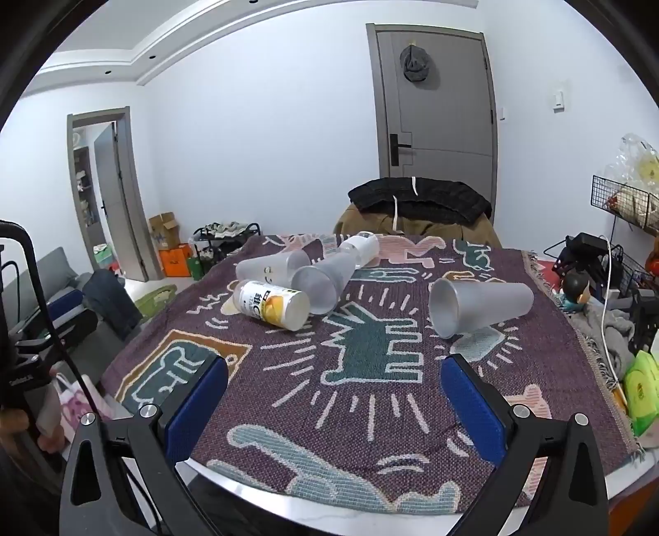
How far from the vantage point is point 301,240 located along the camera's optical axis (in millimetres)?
688

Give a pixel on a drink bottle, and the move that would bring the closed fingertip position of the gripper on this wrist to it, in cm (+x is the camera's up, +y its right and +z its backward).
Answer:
(273,305), offset (0.4, -9.0, -24.2)

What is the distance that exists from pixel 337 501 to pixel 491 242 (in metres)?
0.762

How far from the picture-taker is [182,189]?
6.915ft

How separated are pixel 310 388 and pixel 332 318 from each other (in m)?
0.147

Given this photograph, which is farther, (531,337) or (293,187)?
(293,187)

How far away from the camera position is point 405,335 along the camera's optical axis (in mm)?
364

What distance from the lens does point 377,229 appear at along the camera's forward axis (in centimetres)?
84.0

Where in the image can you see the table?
(312, 517)

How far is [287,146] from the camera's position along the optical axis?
173.6 cm

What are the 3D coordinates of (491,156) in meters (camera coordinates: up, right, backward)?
(0.920, 1.142, -1.408)

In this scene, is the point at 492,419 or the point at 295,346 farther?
the point at 295,346

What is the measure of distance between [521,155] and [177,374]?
1.762 meters

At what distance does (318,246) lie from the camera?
0.671 metres

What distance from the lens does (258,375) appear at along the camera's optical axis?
1.026 ft

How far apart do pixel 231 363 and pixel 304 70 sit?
2.006m

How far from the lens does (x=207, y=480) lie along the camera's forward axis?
181 millimetres

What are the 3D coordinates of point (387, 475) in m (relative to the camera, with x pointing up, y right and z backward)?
(-0.179, 0.050, -0.184)

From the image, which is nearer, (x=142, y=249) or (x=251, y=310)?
(x=251, y=310)
